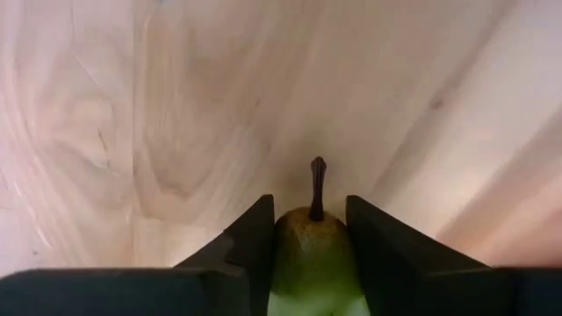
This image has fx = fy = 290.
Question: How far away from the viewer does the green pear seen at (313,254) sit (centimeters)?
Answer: That's 8.6 cm.

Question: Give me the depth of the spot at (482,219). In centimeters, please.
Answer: It's about 13.5 cm away.

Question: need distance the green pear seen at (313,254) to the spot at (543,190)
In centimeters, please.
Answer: About 11.5 cm.

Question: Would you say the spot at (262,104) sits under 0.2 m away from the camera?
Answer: Yes.

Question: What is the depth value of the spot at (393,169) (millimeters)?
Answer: The depth is 112 mm.

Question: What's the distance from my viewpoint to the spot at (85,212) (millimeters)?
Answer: It's about 115 mm away.

